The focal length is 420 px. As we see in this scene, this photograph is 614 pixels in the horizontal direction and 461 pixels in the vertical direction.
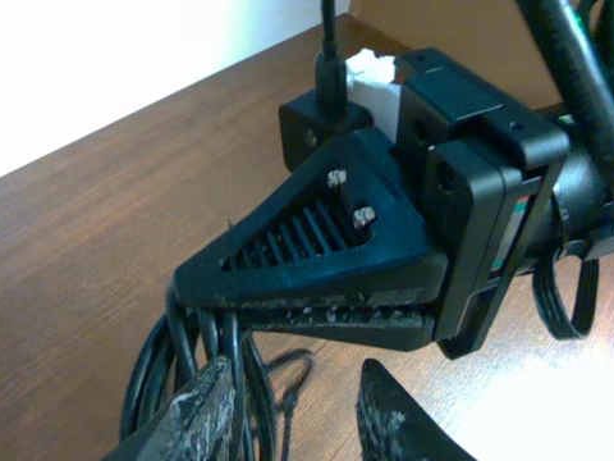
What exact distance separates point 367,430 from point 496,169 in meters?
0.066

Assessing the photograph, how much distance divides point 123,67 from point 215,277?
20.22 inches

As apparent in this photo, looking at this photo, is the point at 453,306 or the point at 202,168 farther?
the point at 202,168

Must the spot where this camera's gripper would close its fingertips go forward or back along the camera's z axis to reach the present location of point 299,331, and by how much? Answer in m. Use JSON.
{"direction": "forward", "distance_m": 0.039}

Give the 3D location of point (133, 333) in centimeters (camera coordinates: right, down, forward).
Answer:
(-17.1, 10.2, 40.7)

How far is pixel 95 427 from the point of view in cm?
35.4

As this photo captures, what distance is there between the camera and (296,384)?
1.312 feet

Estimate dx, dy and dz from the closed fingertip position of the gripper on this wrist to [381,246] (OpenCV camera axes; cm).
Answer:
(2.3, -2.9, 2.3)

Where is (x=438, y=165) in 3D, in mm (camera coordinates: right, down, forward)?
(34, -17, 107)

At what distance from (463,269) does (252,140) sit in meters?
0.513

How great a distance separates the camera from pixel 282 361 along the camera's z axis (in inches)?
16.20

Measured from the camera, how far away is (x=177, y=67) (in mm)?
608

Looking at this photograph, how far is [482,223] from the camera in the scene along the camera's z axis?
0.105 metres

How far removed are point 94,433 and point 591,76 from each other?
414 mm

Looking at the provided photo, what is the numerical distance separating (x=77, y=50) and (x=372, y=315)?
1.678ft

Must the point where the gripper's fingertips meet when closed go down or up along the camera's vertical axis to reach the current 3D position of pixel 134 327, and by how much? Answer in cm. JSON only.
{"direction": "down", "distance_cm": 6.2}

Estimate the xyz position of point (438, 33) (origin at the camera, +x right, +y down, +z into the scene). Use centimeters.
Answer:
(24.3, -36.5, 77.0)

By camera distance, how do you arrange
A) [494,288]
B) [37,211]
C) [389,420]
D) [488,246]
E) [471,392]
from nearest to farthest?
[389,420], [488,246], [494,288], [471,392], [37,211]

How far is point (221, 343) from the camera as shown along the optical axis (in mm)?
128

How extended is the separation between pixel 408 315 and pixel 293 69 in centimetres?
65.9

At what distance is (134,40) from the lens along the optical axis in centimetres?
53.0

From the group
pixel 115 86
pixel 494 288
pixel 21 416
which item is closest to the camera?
pixel 494 288

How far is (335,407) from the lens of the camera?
15.44 inches

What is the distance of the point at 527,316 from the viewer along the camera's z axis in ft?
1.579

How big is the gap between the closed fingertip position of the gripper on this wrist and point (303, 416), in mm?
320

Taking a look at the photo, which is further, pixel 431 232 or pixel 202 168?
pixel 202 168

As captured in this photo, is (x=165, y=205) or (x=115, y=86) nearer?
(x=165, y=205)
